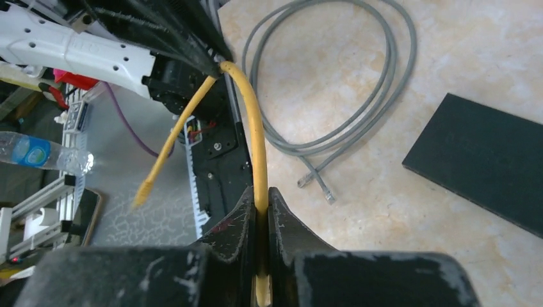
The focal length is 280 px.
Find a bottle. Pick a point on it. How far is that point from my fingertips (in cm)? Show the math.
Where the fingertips would meet: at (264, 193), depth ~ 14.9 cm
Bottle: at (27, 150), depth ~ 57.7 cm
Ahead = object depth - fingertip depth = 57.7 - 14.9 = 42.8 cm
Right of the fingertips ~ -51.2 cm
Down from the fingertips ~ -3.1 cm
Straight-line distance = sqrt(ahead**2 + right**2 + down**2) = sqrt(42.8**2 + (-51.2)**2 + (-3.1)**2) = 66.8 cm
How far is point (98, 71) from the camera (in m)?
0.39
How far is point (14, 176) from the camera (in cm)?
267.6
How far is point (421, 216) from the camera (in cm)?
32.6
